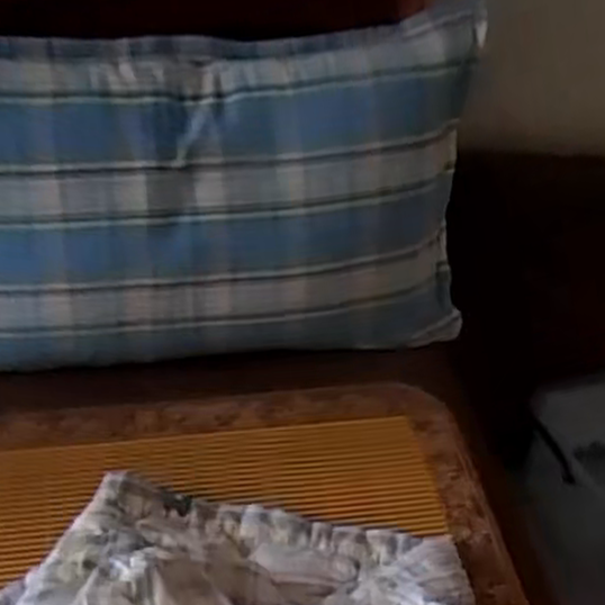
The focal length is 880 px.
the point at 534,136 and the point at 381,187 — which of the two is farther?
the point at 534,136

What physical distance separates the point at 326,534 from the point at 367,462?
0.376 ft

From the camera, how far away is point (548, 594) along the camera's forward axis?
43.59 inches

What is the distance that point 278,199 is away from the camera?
953mm

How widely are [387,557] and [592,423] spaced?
62.6 centimetres

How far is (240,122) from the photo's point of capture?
2.912ft

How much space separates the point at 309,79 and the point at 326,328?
0.264 metres

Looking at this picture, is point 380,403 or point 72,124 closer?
point 72,124

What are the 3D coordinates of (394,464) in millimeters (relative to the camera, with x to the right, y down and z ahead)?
(99, 176, 949)

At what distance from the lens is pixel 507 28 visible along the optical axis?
1000 millimetres

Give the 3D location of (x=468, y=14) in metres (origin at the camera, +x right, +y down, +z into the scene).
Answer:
(0.170, -0.294, 0.985)

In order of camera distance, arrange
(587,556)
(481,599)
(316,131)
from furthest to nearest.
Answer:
(587,556)
(316,131)
(481,599)

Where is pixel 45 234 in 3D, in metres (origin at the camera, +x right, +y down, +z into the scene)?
(-0.255, -0.066, 0.883)

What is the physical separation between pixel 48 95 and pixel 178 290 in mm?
220

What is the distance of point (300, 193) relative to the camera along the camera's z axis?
0.954 metres

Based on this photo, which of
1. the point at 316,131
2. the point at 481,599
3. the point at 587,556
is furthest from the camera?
the point at 587,556

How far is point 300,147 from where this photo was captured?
36.71 inches

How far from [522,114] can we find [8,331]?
2.187 feet

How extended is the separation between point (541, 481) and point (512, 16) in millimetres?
573

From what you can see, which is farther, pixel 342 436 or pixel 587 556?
pixel 587 556

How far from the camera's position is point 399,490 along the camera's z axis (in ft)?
3.011

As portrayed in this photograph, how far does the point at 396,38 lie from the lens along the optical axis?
96.6cm

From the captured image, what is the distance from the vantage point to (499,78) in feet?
3.471
